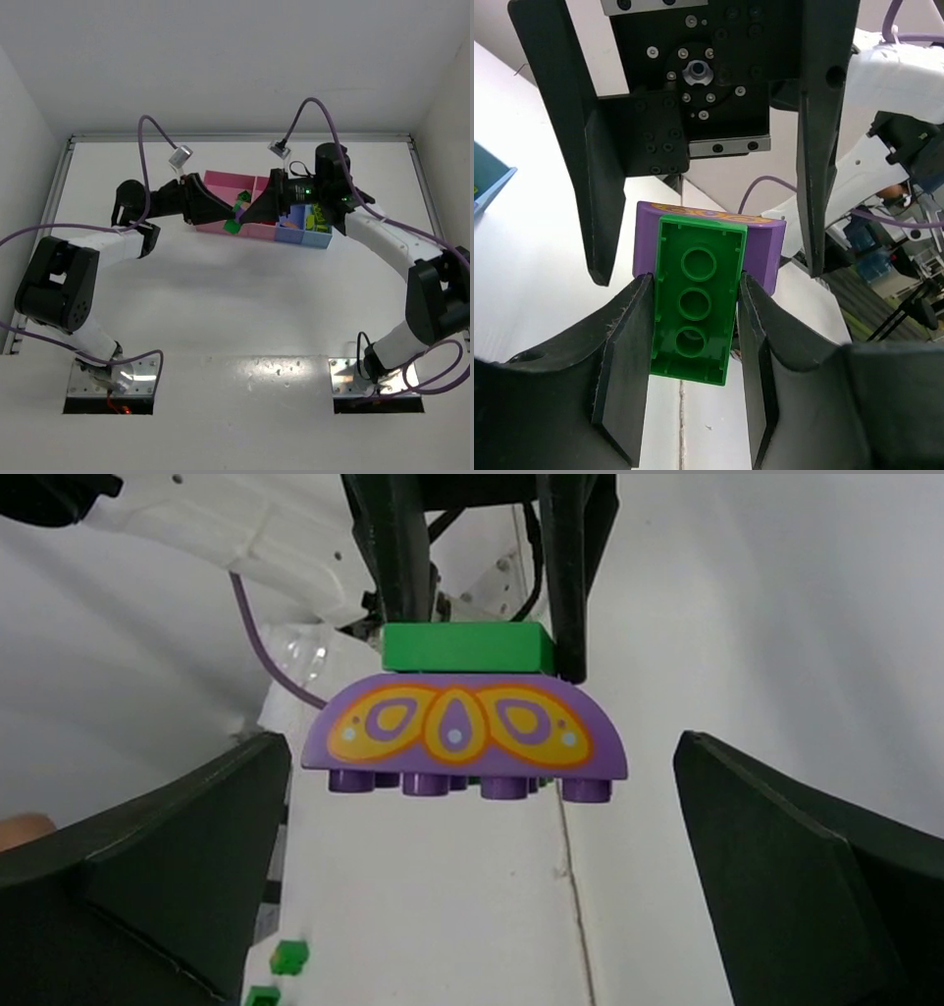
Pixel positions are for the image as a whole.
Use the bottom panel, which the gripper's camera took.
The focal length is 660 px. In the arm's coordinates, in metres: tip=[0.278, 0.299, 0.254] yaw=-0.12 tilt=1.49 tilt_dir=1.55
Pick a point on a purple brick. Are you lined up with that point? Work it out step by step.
Purple brick: pixel (461, 727)
Going straight down, the gripper lands at: (480, 747)
Error right in the picture: about 0.018 m (as if seen from straight overhead; perspective puts the point's pixel left of the landing spot)
Error up in the picture: about -0.009 m (as if seen from straight overhead; perspective puts the point's pixel above the landing spot)
Picture right, in the arm's axes = (cos(yaw), sin(yaw)) = (cos(-0.12), sin(-0.12)) = (0.993, -0.120)
Picture up, in the arm's axes = (-sin(yaw), cos(yaw)) = (0.120, 0.993)
Move = error right * picture right + error up * picture up = 0.018 * (0.993, -0.120) + (-0.009) * (0.120, 0.993) = (0.017, -0.011) m
New position = tip + move = (0.278, 0.299) + (0.017, -0.011) = (0.295, 0.288) m
Distance to move = sqrt(0.017^2 + (-0.011)^2) = 0.02025 m
Lined up (within 0.02 m)? 0.02025 >= 0.02, so no
